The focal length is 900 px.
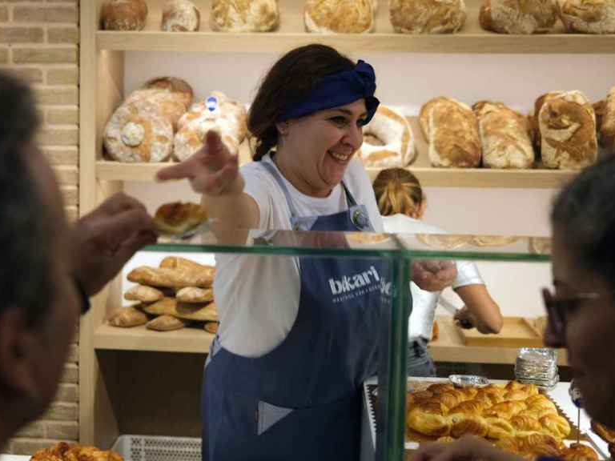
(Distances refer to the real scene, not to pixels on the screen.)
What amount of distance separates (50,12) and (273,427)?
7.59 feet

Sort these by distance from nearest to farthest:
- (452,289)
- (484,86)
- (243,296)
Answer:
(452,289)
(243,296)
(484,86)

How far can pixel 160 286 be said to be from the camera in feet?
11.5

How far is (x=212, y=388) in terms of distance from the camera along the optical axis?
1.92 metres

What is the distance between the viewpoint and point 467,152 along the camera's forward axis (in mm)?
3423

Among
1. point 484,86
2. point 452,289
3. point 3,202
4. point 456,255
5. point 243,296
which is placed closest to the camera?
point 3,202

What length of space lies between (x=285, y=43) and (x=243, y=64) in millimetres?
443

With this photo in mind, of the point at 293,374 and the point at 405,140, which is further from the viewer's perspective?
the point at 405,140

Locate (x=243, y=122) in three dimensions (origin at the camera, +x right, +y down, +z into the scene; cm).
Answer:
(-25, -43, 354)

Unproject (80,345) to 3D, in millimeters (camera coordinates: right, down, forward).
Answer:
(-902, 457, 3572)

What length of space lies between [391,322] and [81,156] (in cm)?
242

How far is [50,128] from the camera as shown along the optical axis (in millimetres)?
3518

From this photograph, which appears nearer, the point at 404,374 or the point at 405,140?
the point at 404,374

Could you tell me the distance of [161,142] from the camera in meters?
3.49

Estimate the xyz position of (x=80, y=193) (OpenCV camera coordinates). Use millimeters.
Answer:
(-894, -147, 3541)

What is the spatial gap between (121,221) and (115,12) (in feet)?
8.25

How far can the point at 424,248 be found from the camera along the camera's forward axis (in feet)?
4.21

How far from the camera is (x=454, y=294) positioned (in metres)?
1.54

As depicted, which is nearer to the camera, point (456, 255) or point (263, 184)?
point (456, 255)

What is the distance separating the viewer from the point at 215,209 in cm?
153

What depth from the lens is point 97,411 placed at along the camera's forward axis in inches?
141

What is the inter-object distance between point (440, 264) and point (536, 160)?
2244 mm

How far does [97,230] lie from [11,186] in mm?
489
